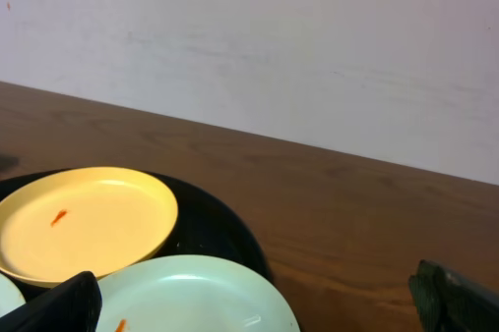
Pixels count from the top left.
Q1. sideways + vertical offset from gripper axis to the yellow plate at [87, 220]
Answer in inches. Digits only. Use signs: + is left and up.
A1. [7.1, -4.8]

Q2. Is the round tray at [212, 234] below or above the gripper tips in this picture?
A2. above

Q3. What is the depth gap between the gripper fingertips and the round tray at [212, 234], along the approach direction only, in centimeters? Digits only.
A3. 22.7

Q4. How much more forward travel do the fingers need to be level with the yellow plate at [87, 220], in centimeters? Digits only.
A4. 23.0

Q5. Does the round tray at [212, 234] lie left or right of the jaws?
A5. left

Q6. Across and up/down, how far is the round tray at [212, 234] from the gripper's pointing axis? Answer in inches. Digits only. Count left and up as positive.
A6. [1.6, -5.4]

